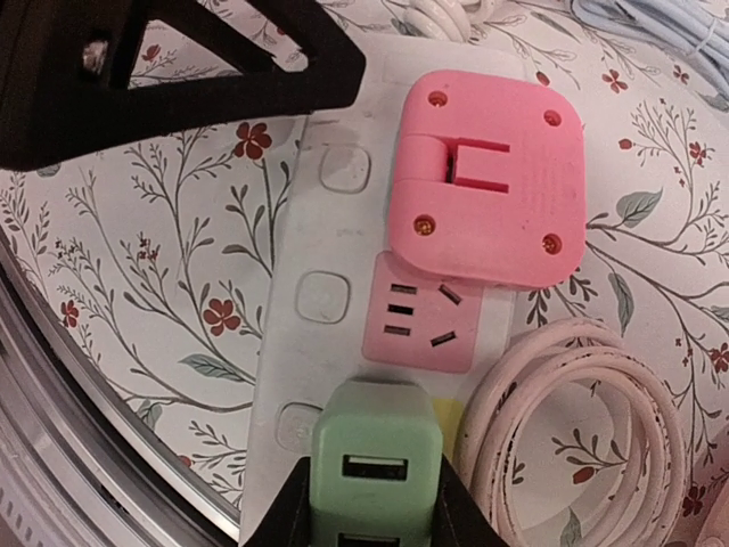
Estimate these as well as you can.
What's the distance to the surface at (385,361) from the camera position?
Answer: 11.5 cm
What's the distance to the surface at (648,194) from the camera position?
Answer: 14.3 cm
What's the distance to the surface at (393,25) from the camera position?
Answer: 16.3 cm
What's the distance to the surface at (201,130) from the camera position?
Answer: 16.3 cm
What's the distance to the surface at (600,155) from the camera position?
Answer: 14.7 cm
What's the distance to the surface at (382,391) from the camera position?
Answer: 9.1 cm
